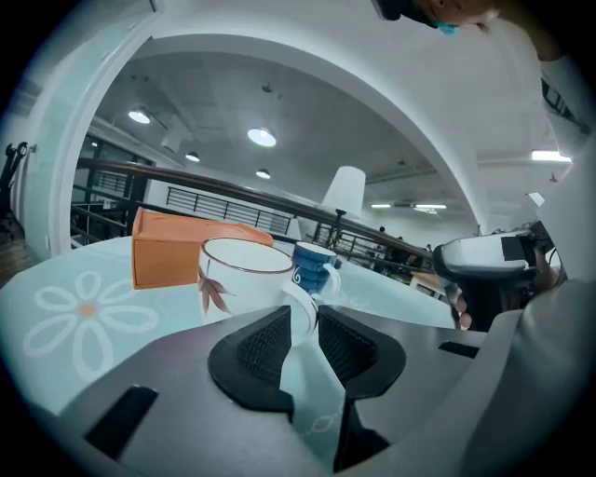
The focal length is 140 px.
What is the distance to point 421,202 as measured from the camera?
4658mm

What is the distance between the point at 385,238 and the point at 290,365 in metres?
1.20

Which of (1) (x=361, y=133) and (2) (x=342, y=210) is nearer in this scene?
(2) (x=342, y=210)

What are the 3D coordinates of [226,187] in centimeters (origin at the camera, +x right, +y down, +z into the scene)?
(-40.4, -27.0, 68.0)

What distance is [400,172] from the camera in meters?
3.59

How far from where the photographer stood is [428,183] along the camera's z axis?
329.2 cm

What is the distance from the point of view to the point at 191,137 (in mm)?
3083

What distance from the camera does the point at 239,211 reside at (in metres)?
5.61

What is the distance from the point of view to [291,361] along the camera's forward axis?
0.12m

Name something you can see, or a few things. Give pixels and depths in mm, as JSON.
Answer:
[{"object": "tray", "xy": [172, 247], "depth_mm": 137}, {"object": "blue cup", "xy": [313, 266], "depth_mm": 209}]

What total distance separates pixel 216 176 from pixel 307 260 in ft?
21.32

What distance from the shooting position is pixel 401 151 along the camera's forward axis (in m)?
2.71

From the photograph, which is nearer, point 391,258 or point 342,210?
point 342,210

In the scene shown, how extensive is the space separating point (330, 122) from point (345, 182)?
10.751ft

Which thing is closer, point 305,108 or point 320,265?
point 320,265

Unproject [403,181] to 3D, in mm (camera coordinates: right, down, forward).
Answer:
(3341, -1882, 3887)

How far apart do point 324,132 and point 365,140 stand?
1031 millimetres

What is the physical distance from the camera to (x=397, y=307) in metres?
0.30
